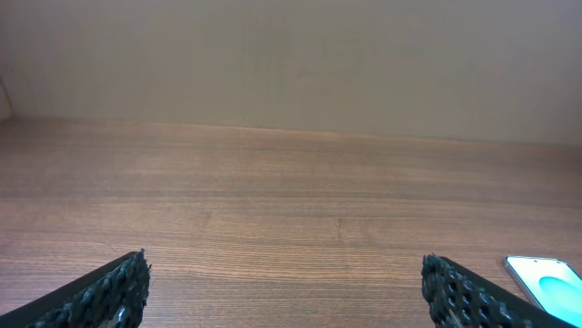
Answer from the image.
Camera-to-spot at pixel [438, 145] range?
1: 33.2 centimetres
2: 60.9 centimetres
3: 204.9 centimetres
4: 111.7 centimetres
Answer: 2: 60.9 centimetres
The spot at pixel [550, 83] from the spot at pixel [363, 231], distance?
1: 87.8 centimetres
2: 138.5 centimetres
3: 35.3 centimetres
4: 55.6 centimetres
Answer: 4: 55.6 centimetres
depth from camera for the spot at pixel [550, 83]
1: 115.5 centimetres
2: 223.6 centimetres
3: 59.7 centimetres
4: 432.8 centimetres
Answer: 3: 59.7 centimetres
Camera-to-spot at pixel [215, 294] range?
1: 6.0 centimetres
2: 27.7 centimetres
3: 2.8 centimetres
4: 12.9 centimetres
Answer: 2: 27.7 centimetres
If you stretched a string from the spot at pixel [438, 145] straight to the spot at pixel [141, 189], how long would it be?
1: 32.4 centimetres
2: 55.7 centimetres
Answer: 2: 55.7 centimetres
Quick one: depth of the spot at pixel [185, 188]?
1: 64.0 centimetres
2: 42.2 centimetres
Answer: 2: 42.2 centimetres
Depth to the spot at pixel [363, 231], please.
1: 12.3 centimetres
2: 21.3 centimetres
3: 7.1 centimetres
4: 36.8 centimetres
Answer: 4: 36.8 centimetres
